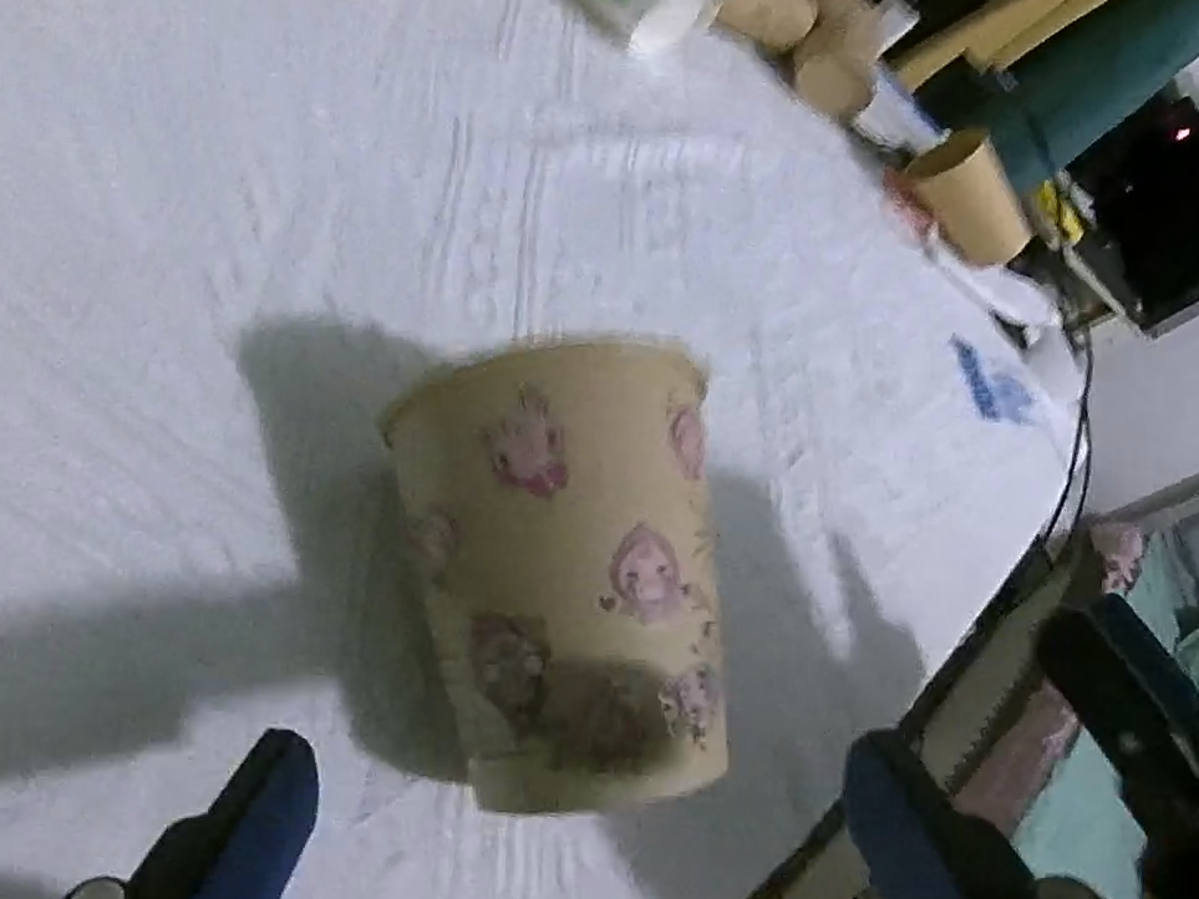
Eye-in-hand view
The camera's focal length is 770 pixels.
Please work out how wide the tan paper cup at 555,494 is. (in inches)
about 2.2 inches
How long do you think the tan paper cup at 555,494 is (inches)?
about 3.3 inches
